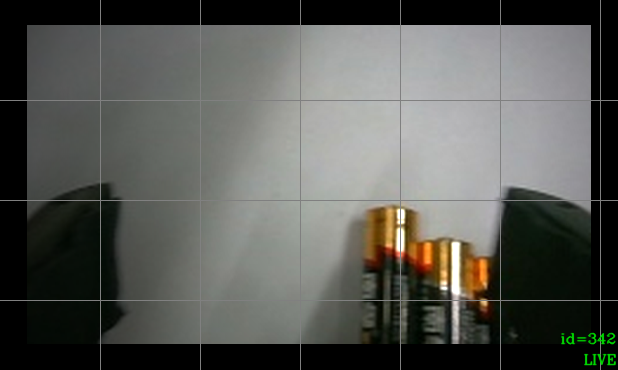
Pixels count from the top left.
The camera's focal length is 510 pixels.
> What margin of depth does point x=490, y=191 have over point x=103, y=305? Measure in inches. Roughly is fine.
about 3in
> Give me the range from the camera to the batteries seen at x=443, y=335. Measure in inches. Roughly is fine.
about 5in
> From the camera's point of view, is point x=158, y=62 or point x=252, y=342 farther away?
point x=158, y=62
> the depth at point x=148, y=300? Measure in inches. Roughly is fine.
about 5in
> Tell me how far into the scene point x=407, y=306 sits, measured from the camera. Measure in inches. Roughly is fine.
about 5in
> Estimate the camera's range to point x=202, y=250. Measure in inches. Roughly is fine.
about 6in
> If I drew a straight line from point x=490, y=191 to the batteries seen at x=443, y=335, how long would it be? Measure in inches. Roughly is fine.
about 2in
